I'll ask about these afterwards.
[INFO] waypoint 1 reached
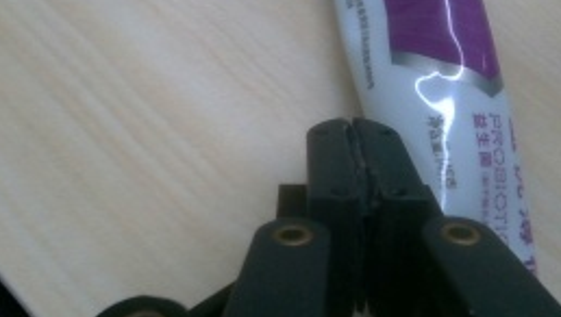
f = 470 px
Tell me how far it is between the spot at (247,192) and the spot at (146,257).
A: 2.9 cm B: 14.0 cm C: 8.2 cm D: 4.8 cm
A: 2.9 cm
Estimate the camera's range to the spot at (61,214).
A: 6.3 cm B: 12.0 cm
B: 12.0 cm
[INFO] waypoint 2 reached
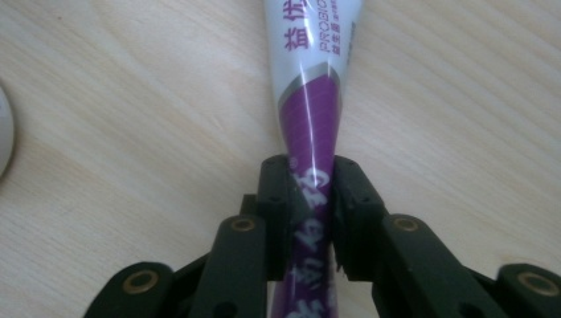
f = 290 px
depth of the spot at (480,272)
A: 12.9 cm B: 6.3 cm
A: 12.9 cm
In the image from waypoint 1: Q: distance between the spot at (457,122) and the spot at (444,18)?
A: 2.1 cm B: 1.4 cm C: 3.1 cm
C: 3.1 cm
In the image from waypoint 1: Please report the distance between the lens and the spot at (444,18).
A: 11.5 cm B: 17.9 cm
A: 11.5 cm
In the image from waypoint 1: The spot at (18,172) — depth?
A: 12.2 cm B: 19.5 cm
A: 12.2 cm
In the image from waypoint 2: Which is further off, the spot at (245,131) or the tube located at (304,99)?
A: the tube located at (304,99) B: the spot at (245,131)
B: the spot at (245,131)
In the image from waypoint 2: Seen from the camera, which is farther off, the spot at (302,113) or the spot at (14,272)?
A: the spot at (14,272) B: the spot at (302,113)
A: the spot at (14,272)
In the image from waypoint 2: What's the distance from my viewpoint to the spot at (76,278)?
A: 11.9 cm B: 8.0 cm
A: 11.9 cm
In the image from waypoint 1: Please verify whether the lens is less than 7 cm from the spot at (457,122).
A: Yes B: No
B: No
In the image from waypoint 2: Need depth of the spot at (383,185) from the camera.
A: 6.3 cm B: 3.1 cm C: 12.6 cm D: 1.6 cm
C: 12.6 cm
